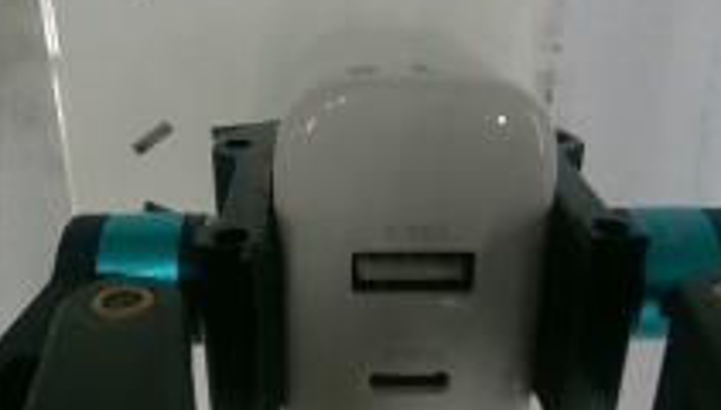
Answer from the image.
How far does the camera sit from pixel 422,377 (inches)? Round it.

4 inches

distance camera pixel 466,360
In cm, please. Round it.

9 centimeters

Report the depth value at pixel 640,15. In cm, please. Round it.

17 centimeters

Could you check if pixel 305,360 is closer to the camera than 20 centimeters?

yep

